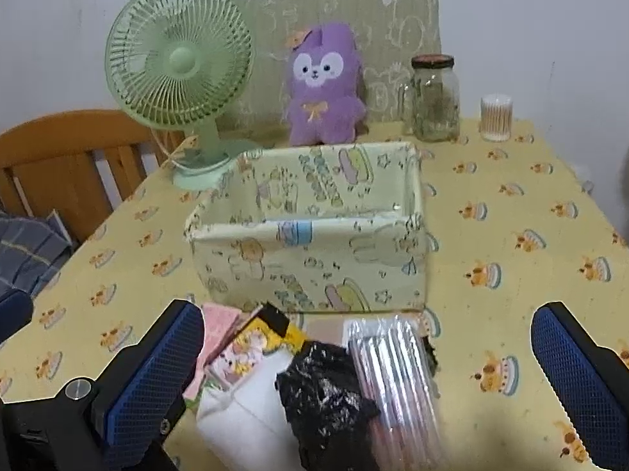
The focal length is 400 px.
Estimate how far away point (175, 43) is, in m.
0.441
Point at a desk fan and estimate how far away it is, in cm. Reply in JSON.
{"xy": [179, 43], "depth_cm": 44.3}
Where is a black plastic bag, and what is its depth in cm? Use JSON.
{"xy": [329, 416], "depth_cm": 19.7}
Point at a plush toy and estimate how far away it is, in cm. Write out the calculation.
Pixel: (325, 110)
Opposite edges: (291, 87), (357, 80)
Size in pixels = √((357 - 291)² + (87 - 80)²) = 66 px
True size ≈ 11.6 cm
Distance = focal length · true size / size in pixels = 400 · 11.6 / 66 = 70.3 cm
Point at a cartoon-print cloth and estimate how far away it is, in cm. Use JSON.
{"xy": [517, 237], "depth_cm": 40.8}
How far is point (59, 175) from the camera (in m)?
0.848
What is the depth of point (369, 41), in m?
0.701
